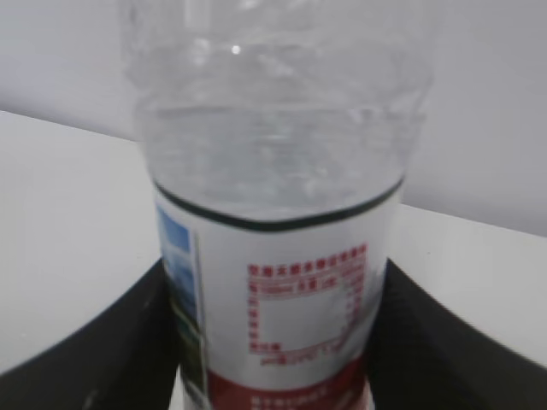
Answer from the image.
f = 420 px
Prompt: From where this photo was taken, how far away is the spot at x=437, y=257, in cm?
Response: 25.9

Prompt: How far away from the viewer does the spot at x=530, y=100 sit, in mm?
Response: 297

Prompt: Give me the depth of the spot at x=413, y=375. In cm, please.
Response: 7.6

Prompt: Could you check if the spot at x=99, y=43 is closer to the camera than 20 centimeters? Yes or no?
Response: No

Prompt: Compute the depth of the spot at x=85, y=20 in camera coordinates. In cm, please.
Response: 42.0

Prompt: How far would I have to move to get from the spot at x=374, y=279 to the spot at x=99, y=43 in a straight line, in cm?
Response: 42.9

